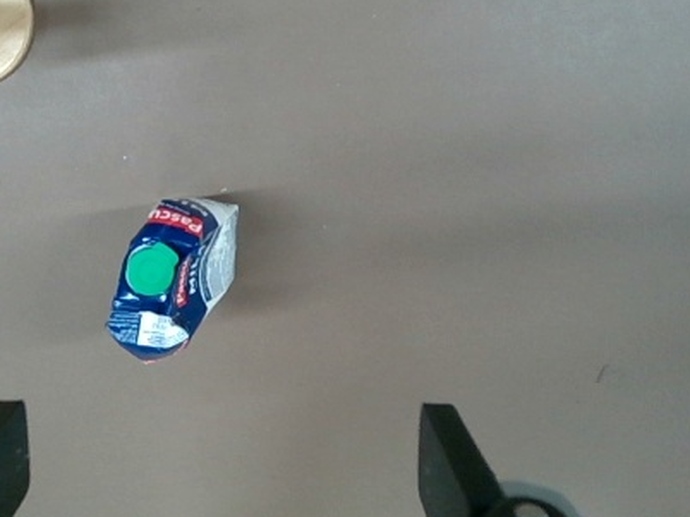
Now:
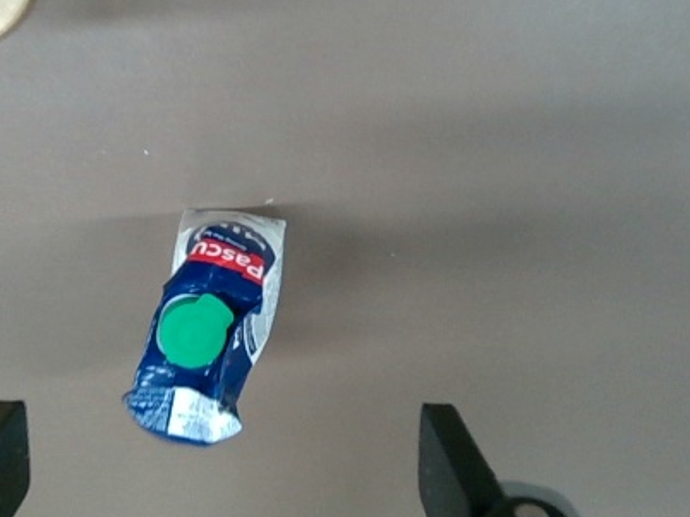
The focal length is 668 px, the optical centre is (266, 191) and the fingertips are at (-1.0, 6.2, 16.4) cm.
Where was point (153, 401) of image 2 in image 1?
[126, 323]
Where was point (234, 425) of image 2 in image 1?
[182, 334]
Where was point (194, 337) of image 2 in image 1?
[151, 274]
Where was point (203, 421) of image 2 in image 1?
[161, 334]
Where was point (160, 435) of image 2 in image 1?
[132, 347]
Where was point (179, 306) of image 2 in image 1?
[140, 253]
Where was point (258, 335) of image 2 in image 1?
[213, 289]
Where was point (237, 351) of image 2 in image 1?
[193, 296]
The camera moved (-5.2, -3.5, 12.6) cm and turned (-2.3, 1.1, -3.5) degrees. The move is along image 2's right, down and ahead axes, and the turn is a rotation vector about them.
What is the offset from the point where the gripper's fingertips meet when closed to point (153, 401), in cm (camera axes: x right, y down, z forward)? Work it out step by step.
Match in image 1: (126, 323)
Lens distortion: small
Corrected for the turn = (126, 323) rotated by (2.3, -1.1, 3.5) degrees = (107, 287)
Disparity in y = 287 − 401 = -114 px
Pixels from centre = 287 − 191 = 96 px
Depth = (focal length × move down − pixels from centre × move ahead) ÷ disparity = (668 × (-3.5) − 96 × 12.6) ÷ (-114) = (-2338 − 1209.6) ÷ (-114) = -3547.6 ÷ (-114) = 31.1 cm
Right of the camera = (x − centre x) × depth ÷ focal length = (153 − 266) × 31.1 ÷ 668 = -5.3 cm
Down from the camera = (y − centre y) × depth ÷ focal length = (401 − 191) × 31.1 ÷ 668 = 9.8 cm
From the fingertips = (right, down, depth) − fingertips = (-5.3, 9.8, 31.1) − (-1.0, 6.2, 16.4) = (-4.3, 3.6, 14.7) cm
Between the fingers? no
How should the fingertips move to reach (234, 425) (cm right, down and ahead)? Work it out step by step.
Match in image 1: (182, 334)
Lens distortion: small
Corrected for the turn = (182, 334) rotated by (2.3, -1.1, 3.5) degrees = (162, 301)
Disparity in y = 301 − 425 = -124 px
Pixels from centre = 301 − 191 = 110 px
Depth = (focal length × move down − pixels from centre × move ahead) ÷ disparity = (668 × (-3.5) − 110 × 12.6) ÷ (-124) = (-2338 − 1386) ÷ (-124) = -3724 ÷ (-124) = 30.0 cm
Right of the camera = (x − centre x) × depth ÷ focal length = (234 − 266) × 30.0 ÷ 668 = -1.4 cm
Down from the camera = (y − centre y) × depth ÷ focal length = (425 − 191) × 30.0 ÷ 668 = 10.5 cm
From the fingertips = (right, down, depth) − fingertips = (-1.4, 10.5, 30.0) − (-1.0, 6.2, 16.4) = (-0.4, 4.3, 13.6) cm
Between the fingers? no
